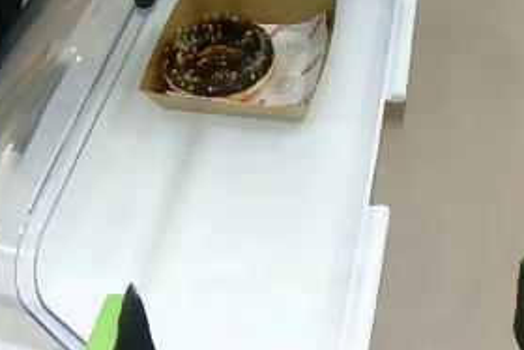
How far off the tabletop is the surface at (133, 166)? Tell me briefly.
Relative to the tabletop, the height of the surface at (133, 166) is 0.000 m.
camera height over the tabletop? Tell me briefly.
The lens's height over the tabletop is 0.426 m.
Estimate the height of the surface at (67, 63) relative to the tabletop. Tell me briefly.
The surface at (67, 63) is 0.186 m above the tabletop.
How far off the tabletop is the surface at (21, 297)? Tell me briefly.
The surface at (21, 297) is 0.164 m above the tabletop.
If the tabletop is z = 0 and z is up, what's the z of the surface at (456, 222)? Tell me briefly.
Relative to the tabletop, the height of the surface at (456, 222) is 0.000 m.
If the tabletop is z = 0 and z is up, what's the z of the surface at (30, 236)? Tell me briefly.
Measured up from the tabletop, the surface at (30, 236) is at 0.170 m.
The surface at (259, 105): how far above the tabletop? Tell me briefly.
Relative to the tabletop, the height of the surface at (259, 105) is 0.028 m.
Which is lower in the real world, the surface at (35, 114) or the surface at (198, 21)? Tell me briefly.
Of the surface at (35, 114) and the surface at (198, 21), the surface at (198, 21) is lower.
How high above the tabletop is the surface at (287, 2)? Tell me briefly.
The surface at (287, 2) is 0.024 m above the tabletop.
